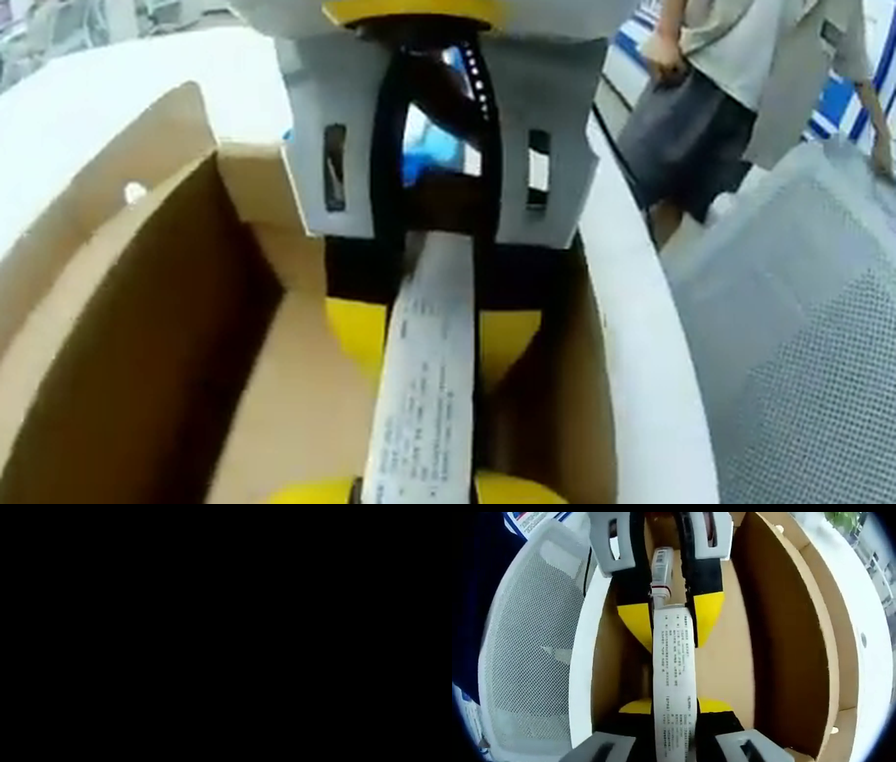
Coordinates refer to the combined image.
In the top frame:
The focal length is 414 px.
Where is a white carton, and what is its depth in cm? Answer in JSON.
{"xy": [420, 405], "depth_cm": 11.2}
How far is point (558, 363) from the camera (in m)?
0.142
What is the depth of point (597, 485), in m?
0.091
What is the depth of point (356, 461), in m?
0.163
